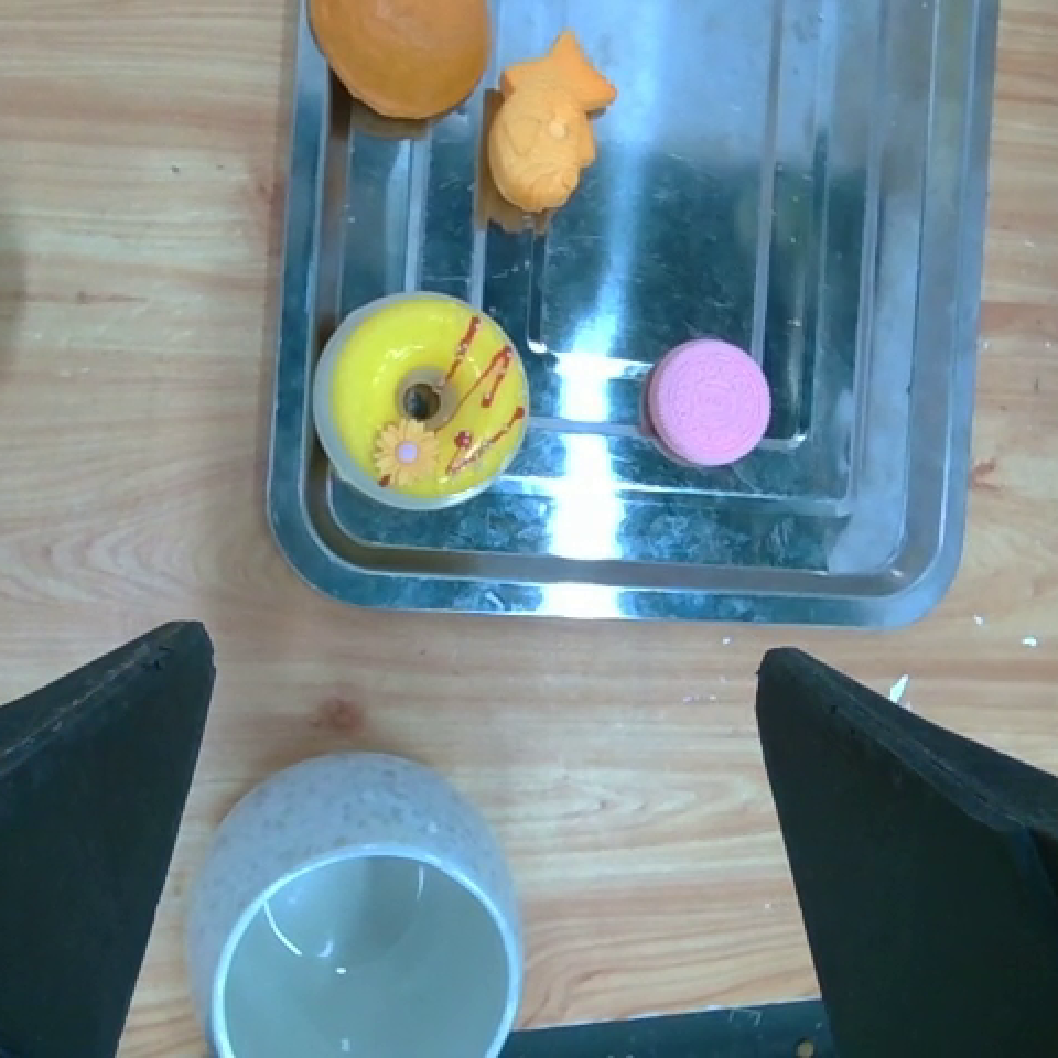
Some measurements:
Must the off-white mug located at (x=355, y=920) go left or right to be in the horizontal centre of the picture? Right
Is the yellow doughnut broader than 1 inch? Yes
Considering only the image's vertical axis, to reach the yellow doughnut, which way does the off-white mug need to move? Up
